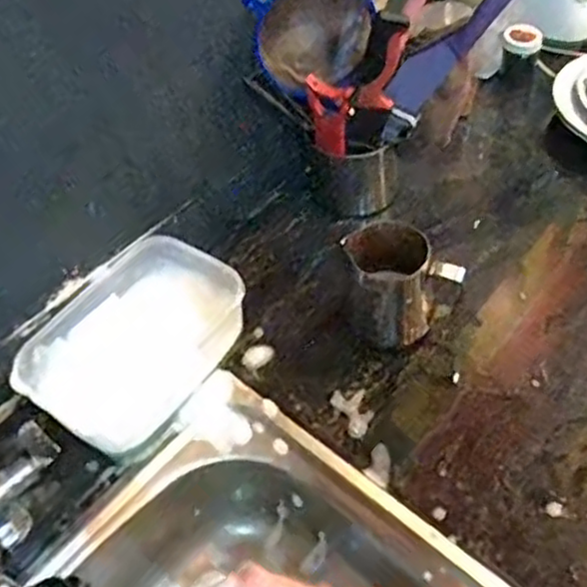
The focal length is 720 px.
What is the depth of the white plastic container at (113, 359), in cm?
70.2
